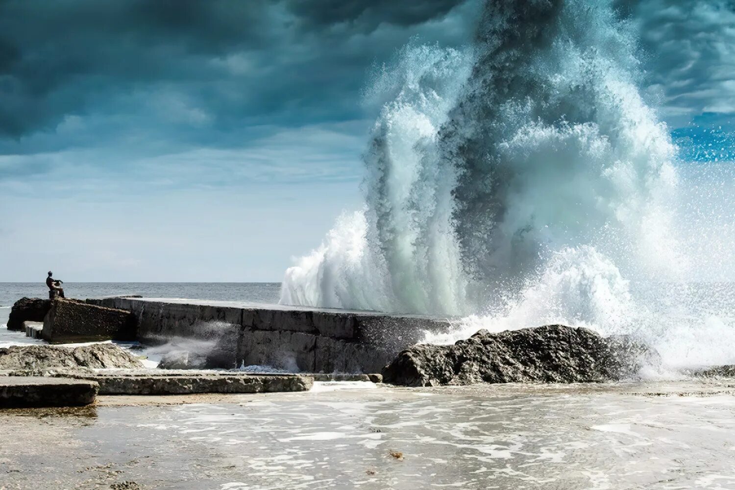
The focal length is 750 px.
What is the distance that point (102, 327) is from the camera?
1584 cm

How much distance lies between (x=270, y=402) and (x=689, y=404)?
315 centimetres

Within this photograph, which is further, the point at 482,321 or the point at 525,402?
the point at 482,321

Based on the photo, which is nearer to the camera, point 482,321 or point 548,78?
point 482,321

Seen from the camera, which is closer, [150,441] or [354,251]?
[150,441]

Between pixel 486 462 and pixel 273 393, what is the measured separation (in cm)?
281

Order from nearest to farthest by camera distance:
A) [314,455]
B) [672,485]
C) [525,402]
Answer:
[672,485] < [314,455] < [525,402]

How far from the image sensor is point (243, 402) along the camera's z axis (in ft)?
18.2

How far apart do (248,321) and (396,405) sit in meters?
5.94

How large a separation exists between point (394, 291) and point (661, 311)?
18.8 ft

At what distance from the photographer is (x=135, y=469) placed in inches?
132

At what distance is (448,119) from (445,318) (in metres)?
6.80

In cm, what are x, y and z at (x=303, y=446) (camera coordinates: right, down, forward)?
(-34, 106, 392)

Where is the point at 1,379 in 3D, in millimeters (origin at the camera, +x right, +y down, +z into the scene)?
(-2625, 967, 5359)

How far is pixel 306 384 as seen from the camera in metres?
6.21

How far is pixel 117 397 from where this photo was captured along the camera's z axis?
224 inches

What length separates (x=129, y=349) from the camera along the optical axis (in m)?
14.5

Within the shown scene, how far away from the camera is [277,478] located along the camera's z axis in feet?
10.6

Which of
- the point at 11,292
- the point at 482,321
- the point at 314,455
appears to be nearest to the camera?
the point at 314,455

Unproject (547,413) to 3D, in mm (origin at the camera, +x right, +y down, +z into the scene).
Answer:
(1208, 1136, 5031)

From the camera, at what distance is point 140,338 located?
52.4 feet

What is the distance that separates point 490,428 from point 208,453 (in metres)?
1.73

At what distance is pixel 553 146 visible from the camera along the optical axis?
12898 mm
